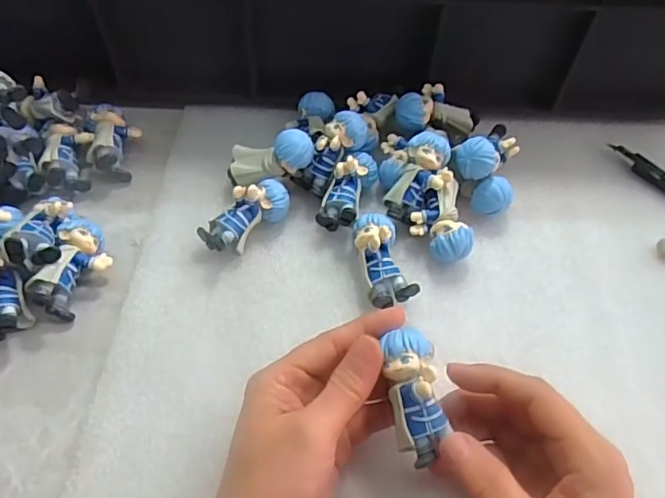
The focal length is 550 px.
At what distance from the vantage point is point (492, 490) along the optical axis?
0.227 metres

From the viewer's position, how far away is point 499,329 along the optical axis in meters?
0.337

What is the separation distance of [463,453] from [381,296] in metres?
0.110

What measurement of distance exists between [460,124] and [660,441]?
24.2 centimetres

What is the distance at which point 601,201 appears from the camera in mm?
395

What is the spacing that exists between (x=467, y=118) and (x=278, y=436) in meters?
0.279

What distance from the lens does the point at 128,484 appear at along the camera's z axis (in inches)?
10.78

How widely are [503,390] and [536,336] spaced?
96 millimetres

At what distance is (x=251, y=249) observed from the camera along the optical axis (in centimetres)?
36.3

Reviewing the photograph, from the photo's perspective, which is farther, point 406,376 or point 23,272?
point 23,272

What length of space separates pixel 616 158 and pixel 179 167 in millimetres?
329

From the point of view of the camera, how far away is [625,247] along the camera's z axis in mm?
377

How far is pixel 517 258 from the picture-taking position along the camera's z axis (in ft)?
1.201

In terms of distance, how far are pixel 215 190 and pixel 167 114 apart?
3.88 inches

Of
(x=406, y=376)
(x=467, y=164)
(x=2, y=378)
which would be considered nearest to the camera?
(x=406, y=376)

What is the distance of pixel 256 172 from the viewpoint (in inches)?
14.82

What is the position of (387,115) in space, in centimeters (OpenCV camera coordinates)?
(4.1, -10.0, 41.0)

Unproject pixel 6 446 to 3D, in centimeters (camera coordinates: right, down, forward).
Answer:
(-17.1, 10.4, 28.8)

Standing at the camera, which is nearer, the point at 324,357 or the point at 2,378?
the point at 324,357

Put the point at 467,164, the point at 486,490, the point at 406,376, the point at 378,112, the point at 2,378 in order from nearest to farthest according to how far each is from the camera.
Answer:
1. the point at 486,490
2. the point at 406,376
3. the point at 2,378
4. the point at 467,164
5. the point at 378,112

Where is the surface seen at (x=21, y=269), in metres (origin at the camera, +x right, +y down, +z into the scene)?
(-0.183, 0.012, 0.323)

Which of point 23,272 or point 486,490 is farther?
point 23,272

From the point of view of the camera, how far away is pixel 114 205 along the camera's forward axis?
38.8 cm
